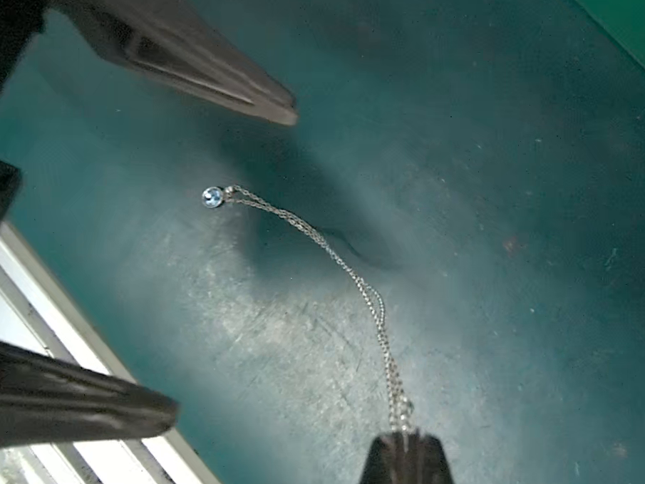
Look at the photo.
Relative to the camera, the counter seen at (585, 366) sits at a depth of 205 mm.
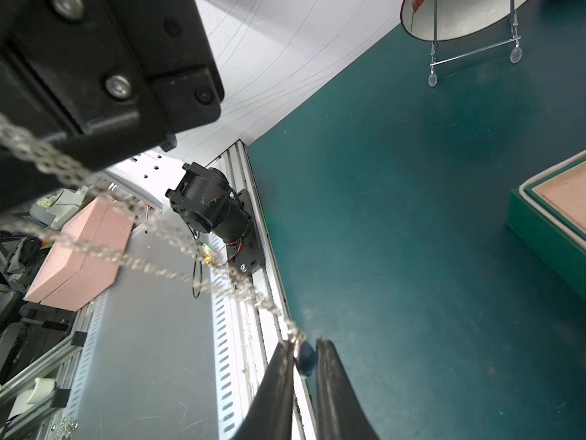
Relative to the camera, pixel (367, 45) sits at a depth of 611 mm.
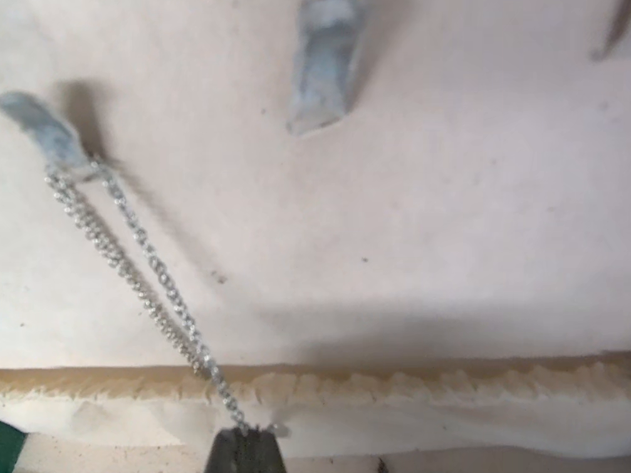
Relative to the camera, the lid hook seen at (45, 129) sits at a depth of 57 mm.
